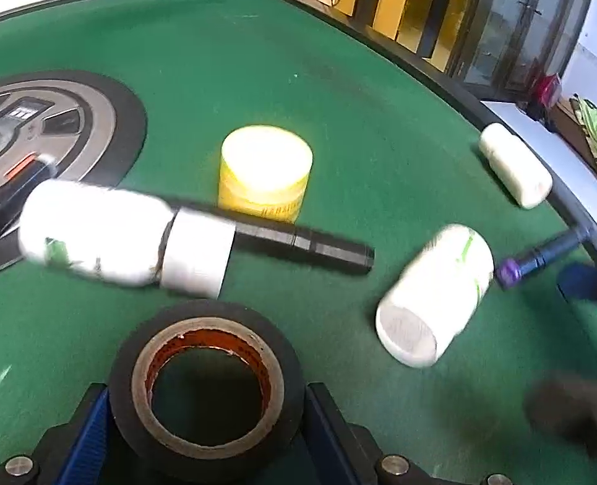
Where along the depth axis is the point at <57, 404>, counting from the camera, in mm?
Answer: about 96 millimeters
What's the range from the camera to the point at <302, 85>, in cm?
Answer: about 27.8 centimeters
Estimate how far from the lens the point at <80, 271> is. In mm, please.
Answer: about 120 millimeters
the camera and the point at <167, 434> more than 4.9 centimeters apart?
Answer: yes
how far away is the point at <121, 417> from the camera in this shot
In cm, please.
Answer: about 9.0 centimeters
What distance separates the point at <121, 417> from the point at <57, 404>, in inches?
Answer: about 1.1 inches
